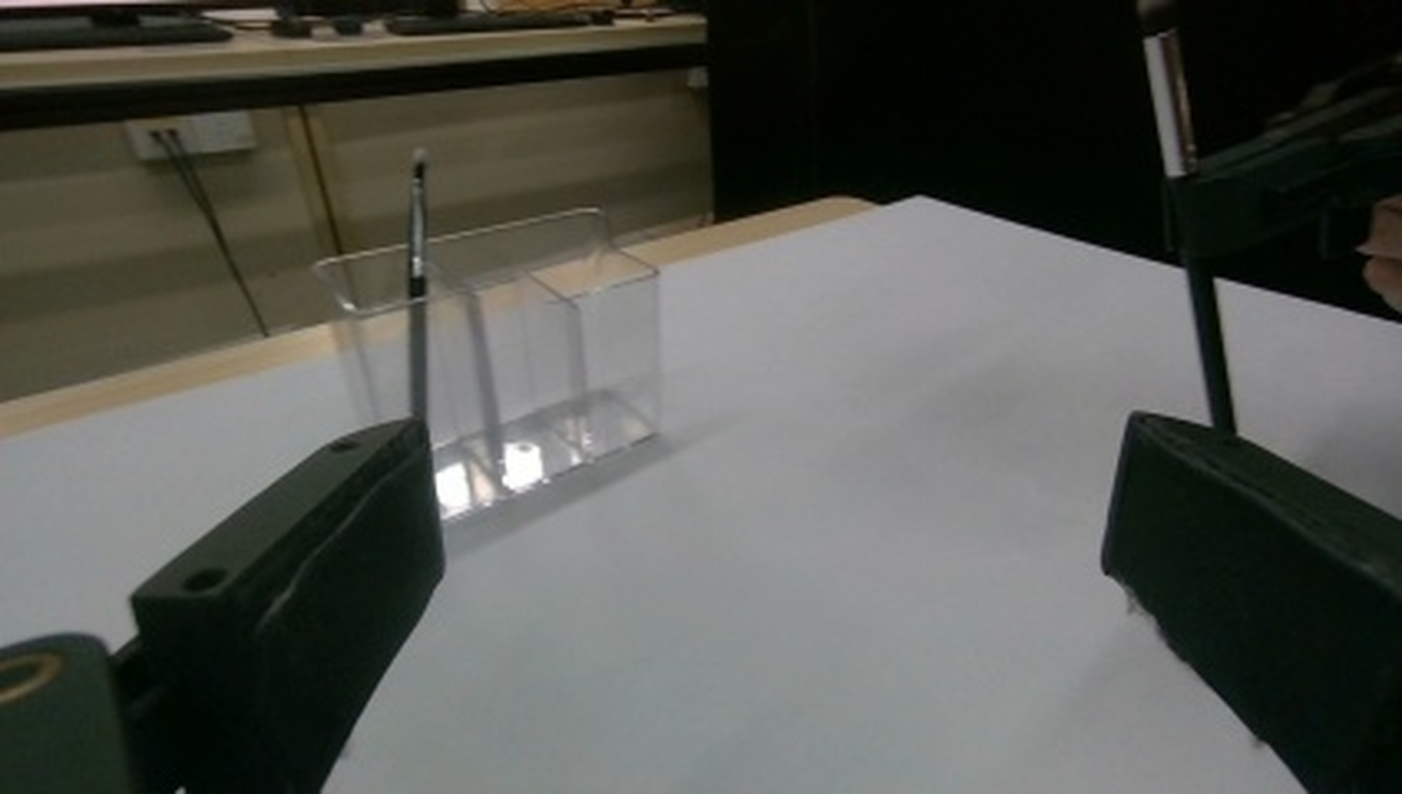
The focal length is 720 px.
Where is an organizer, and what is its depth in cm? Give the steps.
Position in the image: (534, 315)
Opposite edges: (357, 399), (655, 309)
Span in pixels = √((655 - 357)² + (399 - 309)²) = 311 px
Physical span ≈ 12.6 cm
Depth = focal length · physical span / span in pixels = 720 · 12.6 / 311 = 29.2 cm
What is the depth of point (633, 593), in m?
0.27
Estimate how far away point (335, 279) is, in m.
0.28
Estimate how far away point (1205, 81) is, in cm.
94.5
